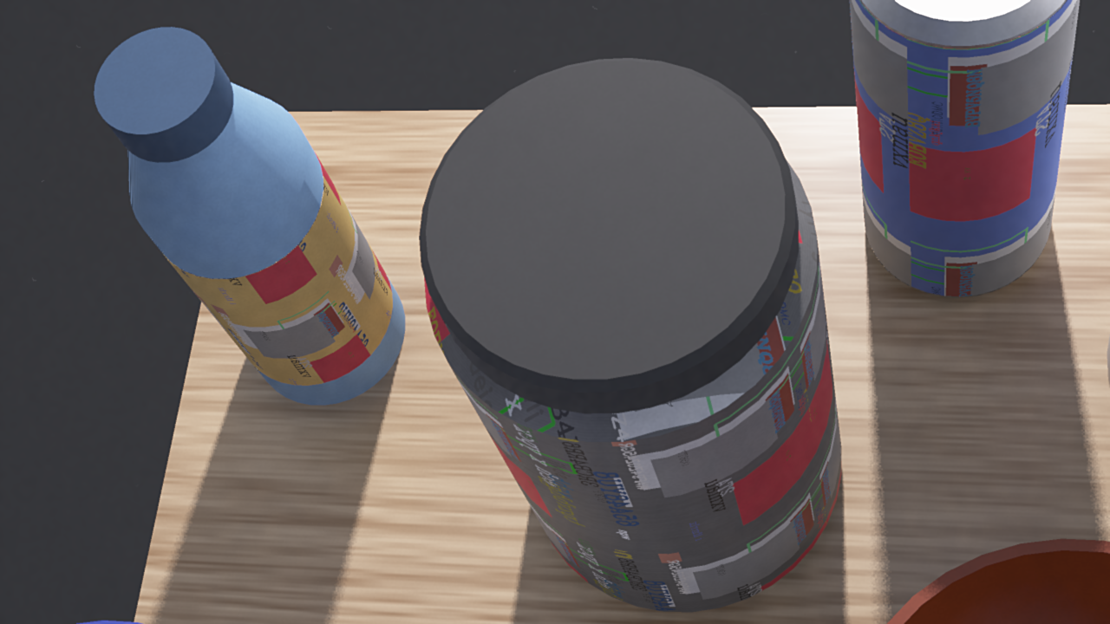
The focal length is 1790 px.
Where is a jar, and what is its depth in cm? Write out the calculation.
Pixel: (641, 327)
Edge pixels: (485, 426), (816, 238)
Apparent size = √((816 - 485)² + (426 - 238)²) = 381 px
True size ≈ 8.4 cm
Depth = focal length × true size / apparent size = 1790 × 8.4 / 381 = 39.5 cm
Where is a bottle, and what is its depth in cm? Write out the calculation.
Pixel: (250, 219)
Edge pixels: (177, 270), (318, 158)
Apparent size = √((318 - 177)² + (270 - 158)²) = 180 px
True size ≈ 4.7 cm
Depth = focal length × true size / apparent size = 1790 × 4.7 / 180 = 46.7 cm
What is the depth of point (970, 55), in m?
0.400
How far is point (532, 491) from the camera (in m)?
0.433
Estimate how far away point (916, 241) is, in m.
0.486
